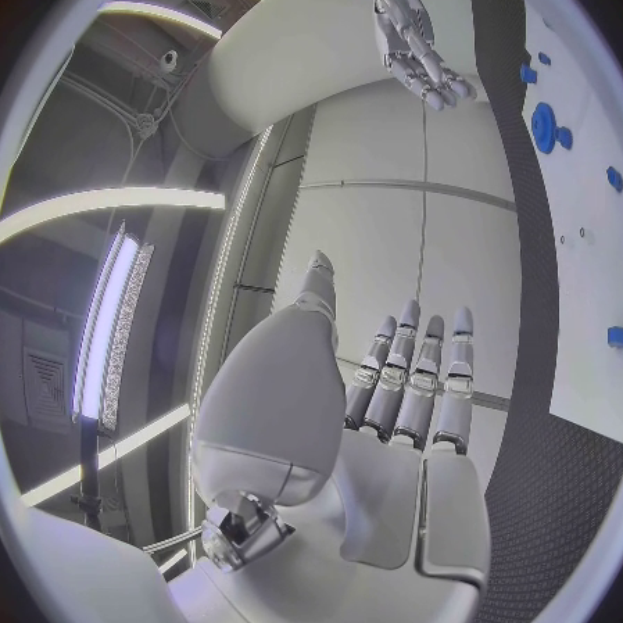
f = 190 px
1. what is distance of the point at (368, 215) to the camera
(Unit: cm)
97.4 cm
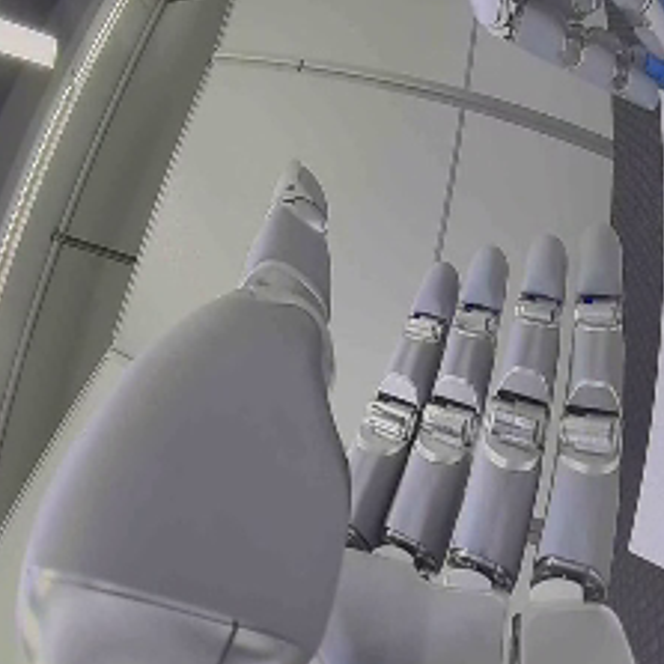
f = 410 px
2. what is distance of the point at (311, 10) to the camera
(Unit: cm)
113.8 cm
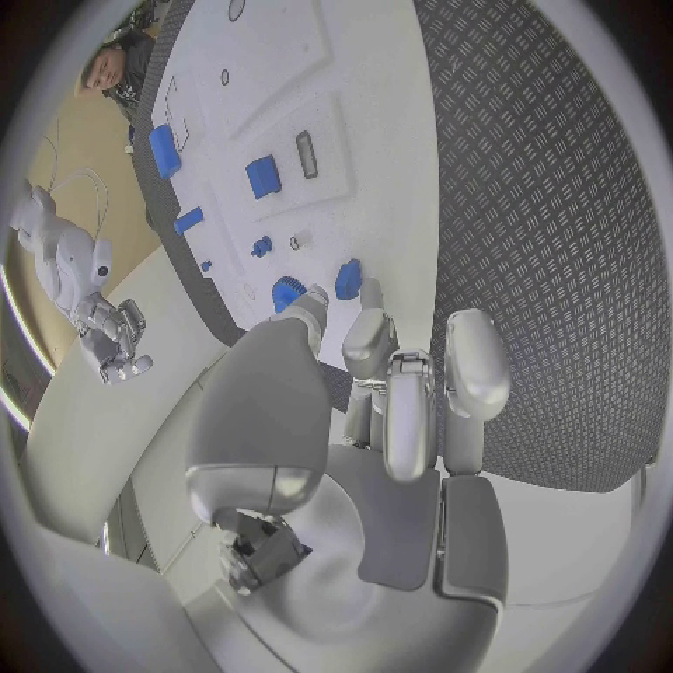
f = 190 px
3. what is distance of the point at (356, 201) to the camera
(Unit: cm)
10.8 cm
